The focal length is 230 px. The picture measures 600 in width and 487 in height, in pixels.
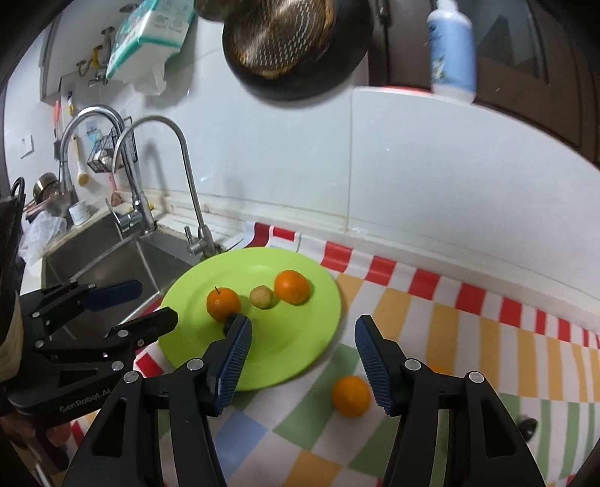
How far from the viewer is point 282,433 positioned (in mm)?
153

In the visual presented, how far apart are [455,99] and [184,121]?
48.5cm

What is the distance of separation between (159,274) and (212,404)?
0.565 m

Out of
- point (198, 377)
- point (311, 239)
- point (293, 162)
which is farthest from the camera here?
point (311, 239)

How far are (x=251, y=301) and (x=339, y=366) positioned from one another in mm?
122

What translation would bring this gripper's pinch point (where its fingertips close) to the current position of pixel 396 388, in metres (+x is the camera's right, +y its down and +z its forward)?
(0.031, 0.009, -0.063)

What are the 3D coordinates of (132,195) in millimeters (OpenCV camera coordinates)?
(-426, -155, 446)

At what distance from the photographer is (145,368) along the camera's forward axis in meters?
0.194

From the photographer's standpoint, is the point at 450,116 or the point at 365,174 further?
the point at 365,174

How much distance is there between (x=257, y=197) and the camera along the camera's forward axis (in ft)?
1.303

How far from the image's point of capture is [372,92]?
0.709ft

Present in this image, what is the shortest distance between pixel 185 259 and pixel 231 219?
0.392 ft

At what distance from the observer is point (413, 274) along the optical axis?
29.4 cm

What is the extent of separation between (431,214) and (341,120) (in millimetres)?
167

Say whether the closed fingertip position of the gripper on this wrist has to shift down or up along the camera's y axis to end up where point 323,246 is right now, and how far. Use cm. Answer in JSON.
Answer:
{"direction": "up", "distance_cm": 5.3}

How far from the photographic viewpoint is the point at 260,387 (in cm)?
17.5

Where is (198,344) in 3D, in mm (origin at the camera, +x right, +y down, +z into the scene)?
(-114, 95, 220)

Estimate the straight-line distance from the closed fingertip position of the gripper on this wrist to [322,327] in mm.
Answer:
108

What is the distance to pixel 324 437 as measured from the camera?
0.149 meters

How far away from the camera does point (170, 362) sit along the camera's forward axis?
0.188 metres

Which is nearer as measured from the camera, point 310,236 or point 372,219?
point 372,219

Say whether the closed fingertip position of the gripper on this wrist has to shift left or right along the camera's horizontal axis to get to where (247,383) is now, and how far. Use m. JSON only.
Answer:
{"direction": "left", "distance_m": 0.051}

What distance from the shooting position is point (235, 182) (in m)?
0.403

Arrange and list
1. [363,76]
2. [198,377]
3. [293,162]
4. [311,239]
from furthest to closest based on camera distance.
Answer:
[311,239] → [293,162] → [363,76] → [198,377]

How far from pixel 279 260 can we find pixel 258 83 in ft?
0.843

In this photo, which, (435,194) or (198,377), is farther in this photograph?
(435,194)

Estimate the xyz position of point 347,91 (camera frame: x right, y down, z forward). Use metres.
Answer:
(0.054, -0.206, 0.229)
